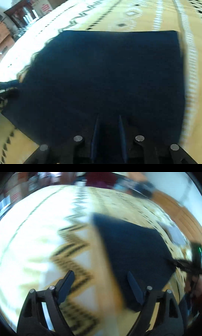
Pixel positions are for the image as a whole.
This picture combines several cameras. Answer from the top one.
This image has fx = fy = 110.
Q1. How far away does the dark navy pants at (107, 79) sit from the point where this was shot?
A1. Estimated at 5.9 inches.

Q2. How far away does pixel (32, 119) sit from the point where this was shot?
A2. Estimated at 5.8 inches.

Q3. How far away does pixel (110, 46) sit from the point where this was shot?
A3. Estimated at 7.4 inches.

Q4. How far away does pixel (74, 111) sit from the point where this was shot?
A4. Estimated at 5.4 inches.

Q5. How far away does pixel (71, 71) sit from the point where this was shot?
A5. Estimated at 7.2 inches.

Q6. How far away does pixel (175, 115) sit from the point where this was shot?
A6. Estimated at 3.9 inches.

